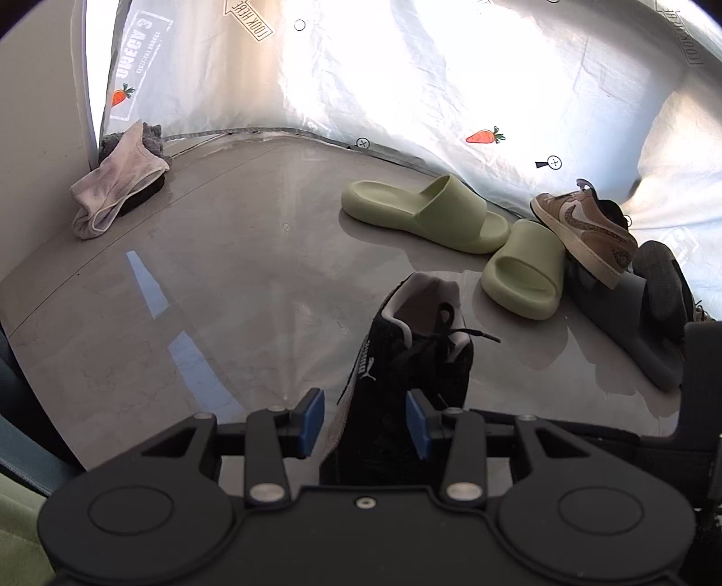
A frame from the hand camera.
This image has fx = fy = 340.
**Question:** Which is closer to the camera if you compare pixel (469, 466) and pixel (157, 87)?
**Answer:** Pixel (469, 466)

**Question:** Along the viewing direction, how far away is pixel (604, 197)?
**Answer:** ~507 millimeters

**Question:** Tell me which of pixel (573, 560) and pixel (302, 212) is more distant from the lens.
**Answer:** Pixel (302, 212)

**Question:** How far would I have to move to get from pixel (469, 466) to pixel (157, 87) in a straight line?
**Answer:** ~747 millimeters

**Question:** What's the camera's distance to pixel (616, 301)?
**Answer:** ~390 millimeters

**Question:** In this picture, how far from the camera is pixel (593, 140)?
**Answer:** ~444 millimeters

